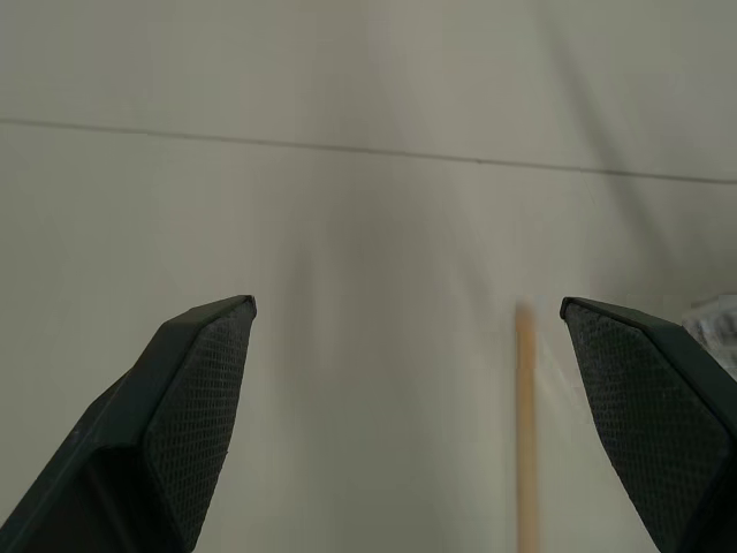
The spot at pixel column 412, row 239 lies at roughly 23 cm from the camera.
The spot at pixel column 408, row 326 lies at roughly 21 cm from the camera.
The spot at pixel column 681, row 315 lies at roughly 24 cm from the camera.
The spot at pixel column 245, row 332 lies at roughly 10 cm from the camera.
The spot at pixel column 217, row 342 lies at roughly 8 cm from the camera.
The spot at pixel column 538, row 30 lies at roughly 28 cm from the camera.
